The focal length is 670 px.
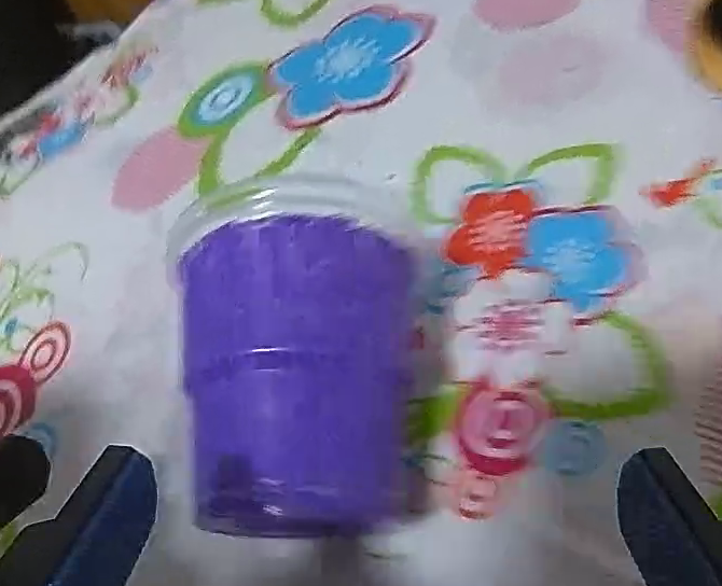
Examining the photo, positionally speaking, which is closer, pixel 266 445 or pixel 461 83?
pixel 266 445

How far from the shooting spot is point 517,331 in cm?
19.9

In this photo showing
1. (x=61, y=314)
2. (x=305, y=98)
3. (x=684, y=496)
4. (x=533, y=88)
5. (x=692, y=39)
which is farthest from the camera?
(x=305, y=98)

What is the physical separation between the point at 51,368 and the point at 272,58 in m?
0.197

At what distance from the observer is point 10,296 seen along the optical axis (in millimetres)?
303

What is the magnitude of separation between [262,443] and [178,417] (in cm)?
8.8

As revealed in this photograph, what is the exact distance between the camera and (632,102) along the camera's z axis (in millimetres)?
236

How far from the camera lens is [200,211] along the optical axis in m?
0.278

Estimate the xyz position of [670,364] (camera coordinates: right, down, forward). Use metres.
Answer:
(0.088, 0.021, 0.174)

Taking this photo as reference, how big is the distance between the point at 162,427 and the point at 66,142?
0.232 metres

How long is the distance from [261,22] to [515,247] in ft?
0.796

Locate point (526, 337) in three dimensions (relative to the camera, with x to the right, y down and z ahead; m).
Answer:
(0.050, 0.014, 0.197)

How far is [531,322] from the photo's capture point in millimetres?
199

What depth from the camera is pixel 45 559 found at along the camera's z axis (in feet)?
0.262

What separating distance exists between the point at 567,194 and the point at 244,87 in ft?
0.621

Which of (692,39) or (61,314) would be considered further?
(61,314)

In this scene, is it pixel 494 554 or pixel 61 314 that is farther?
pixel 61 314

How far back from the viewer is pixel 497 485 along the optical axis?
0.173 metres

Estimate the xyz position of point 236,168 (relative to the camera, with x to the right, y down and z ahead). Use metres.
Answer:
(-0.057, -0.056, 0.294)

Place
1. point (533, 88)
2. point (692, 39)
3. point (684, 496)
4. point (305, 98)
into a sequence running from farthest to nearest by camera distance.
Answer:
point (305, 98), point (533, 88), point (692, 39), point (684, 496)

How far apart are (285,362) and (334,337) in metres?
0.013

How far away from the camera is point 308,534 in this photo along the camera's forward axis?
0.174m

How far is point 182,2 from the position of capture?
438 millimetres
